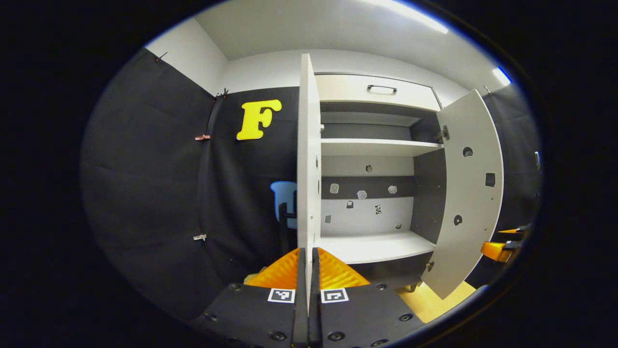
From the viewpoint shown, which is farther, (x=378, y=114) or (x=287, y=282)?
(x=378, y=114)

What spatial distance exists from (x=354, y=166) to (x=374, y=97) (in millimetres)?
380

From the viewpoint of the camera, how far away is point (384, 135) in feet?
2.24

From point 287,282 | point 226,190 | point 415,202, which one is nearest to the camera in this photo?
point 287,282

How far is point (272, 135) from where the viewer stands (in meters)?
0.86

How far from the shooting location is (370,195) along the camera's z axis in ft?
2.31

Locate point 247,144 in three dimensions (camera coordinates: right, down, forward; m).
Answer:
(-0.362, -0.222, 0.866)

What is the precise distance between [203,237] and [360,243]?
3.024ft

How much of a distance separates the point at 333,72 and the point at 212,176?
0.91 meters

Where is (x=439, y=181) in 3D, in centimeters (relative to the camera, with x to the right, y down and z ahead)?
(52.7, 2.0, 45.5)

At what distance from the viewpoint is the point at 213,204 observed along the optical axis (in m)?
0.82

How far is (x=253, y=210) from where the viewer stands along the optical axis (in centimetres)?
85.1

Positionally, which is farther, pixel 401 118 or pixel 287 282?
pixel 401 118

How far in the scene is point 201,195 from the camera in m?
0.79

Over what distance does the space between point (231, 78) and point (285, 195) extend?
1.20 metres

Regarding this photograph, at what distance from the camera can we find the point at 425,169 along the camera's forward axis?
0.56 meters

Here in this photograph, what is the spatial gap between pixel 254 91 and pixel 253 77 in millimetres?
241

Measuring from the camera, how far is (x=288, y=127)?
2.829 ft

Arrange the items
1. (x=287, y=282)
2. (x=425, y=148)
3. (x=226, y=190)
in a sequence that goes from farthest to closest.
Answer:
(x=226, y=190) → (x=425, y=148) → (x=287, y=282)

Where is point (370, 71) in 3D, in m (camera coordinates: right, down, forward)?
(0.489, -0.930, 0.862)

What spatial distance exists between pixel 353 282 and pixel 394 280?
71.0 cm

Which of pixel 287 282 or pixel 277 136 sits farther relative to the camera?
pixel 277 136

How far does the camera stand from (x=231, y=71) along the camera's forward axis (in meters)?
0.96
